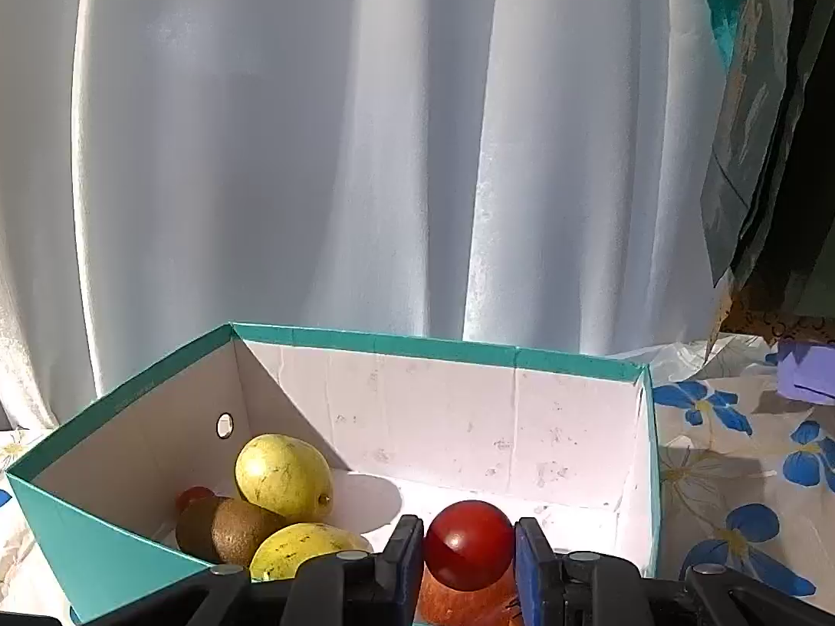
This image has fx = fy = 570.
Prompt: When the wrist drifts left in the image from above the kiwi, is it going away from or toward the small red round fruit seen at (468, 543)?
Response: Away from.

Prompt: Turning the picture 90 degrees clockwise into portrait, which half would hold the kiwi, the top or bottom?
Response: Top.

